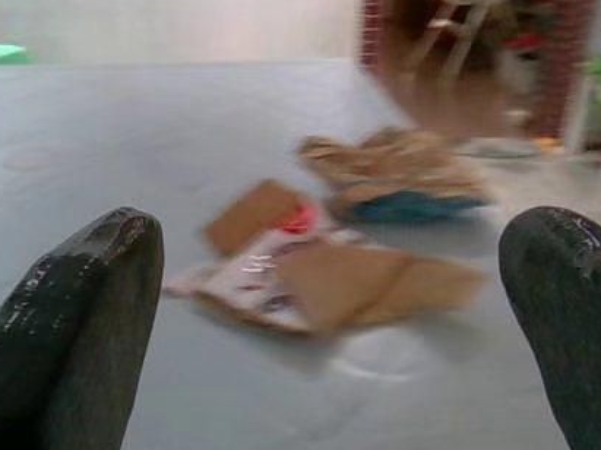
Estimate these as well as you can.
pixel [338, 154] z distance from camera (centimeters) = 45.9
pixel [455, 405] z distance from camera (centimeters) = 28.9
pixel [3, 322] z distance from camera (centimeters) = 6.7
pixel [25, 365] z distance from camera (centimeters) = 6.2
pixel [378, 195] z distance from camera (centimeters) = 42.9
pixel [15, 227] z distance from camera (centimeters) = 42.9
